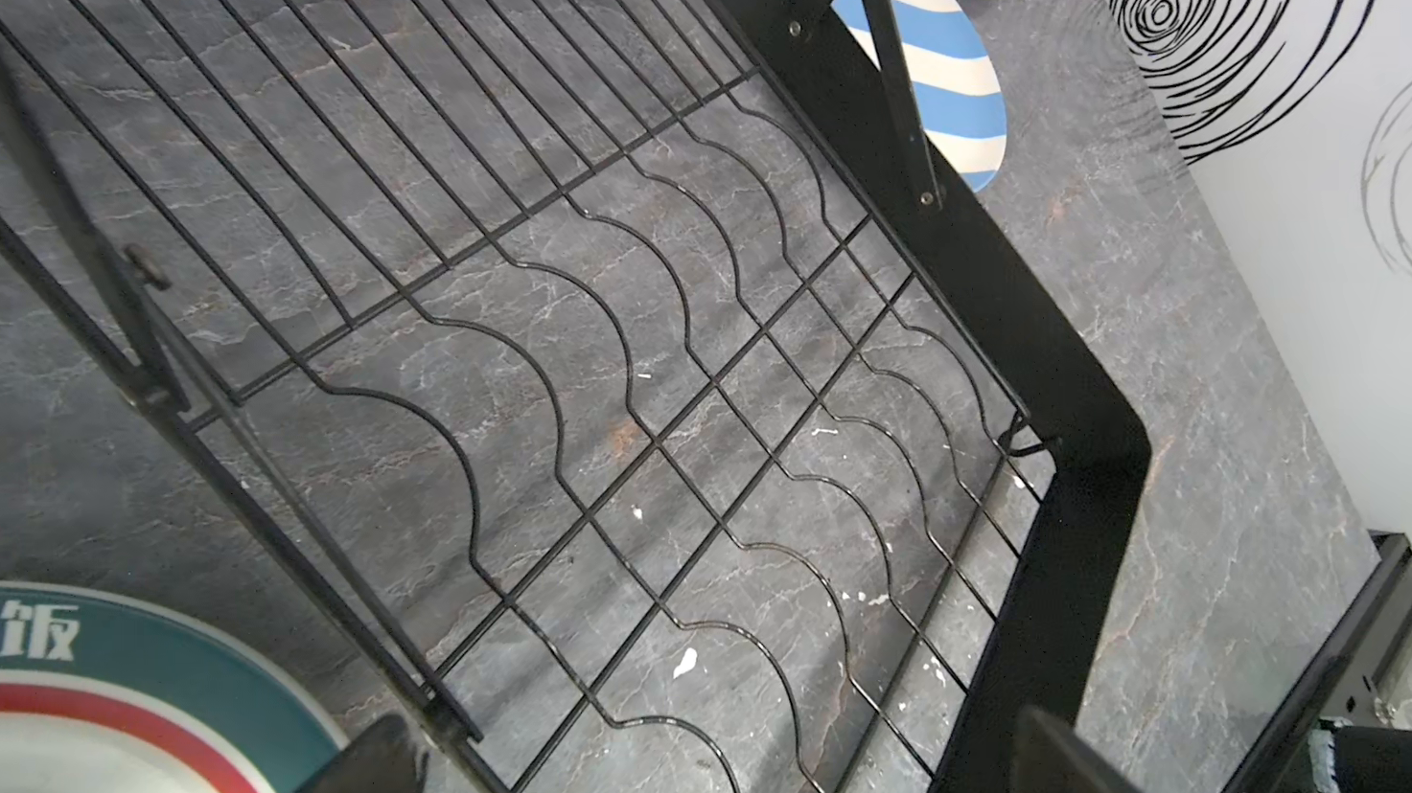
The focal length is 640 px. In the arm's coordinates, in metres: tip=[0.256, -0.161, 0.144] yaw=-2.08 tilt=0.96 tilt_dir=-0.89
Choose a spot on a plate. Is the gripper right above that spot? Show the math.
Plate: pixel (51, 739)
Where the gripper would land: (517, 694)
Gap right in the picture ≈ -0.109 m
Gap up in the picture ≈ -0.006 m
Picture right, in the arm's axes = (cos(yaw), sin(yaw)) = (cos(-2.08), sin(-2.08)) = (-0.487, -0.873)
Picture up, in the arm's axes = (-sin(yaw), cos(yaw)) = (0.873, -0.487)
Move = gap right * picture right + gap up * picture up = -0.109 * (-0.487, -0.873) + (-0.006) * (0.873, -0.487) = (0.048, 0.098) m
New position = tip + move = (0.256, -0.161) + (0.048, 0.098) = (0.304, -0.063) m
Length of the move = sqrt(0.048^2 + 0.098^2) = 0.109 m
Lined up (within 0.02 m)? 0.109 >= 0.02, so no
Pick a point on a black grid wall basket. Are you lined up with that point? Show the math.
Black grid wall basket: pixel (403, 113)
Where the gripper would land: (517, 694)
Gap right in the picture ≈ -0.067 m
Gap up in the picture ≈ 0.187 m
Picture right, in the arm's axes = (cos(yaw), sin(yaw)) = (cos(-2.08), sin(-2.08)) = (-0.487, -0.873)
Picture up, in the arm's axes = (-sin(yaw), cos(yaw)) = (0.873, -0.487)
Move = gap right * picture right + gap up * picture up = -0.067 * (-0.487, -0.873) + 0.187 * (0.873, -0.487) = (0.196, -0.033) m
New position = tip + move = (0.256, -0.161) + (0.196, -0.033) = (0.452, -0.194) m
Length of the move = sqrt(0.196^2 + (-0.033)^2) = 0.199 m
Lined up (within 0.02 m)? 0.199 >= 0.02, so no
